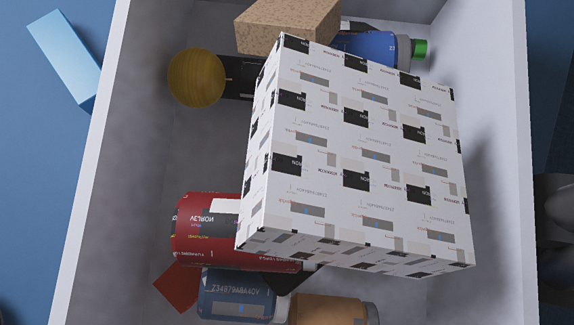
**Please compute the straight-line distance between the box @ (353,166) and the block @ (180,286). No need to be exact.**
Best guess: 293 mm.

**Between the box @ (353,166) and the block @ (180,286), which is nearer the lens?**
Closer: the box

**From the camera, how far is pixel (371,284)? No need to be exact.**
Somewhere near 553 mm.

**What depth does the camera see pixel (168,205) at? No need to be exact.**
That's 565 mm.

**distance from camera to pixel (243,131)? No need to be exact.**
Approximately 594 mm.

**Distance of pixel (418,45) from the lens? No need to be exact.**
I'd estimate 587 mm.

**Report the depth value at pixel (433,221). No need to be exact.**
Somewhere near 322 mm.

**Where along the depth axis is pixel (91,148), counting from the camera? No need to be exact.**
Around 359 mm.

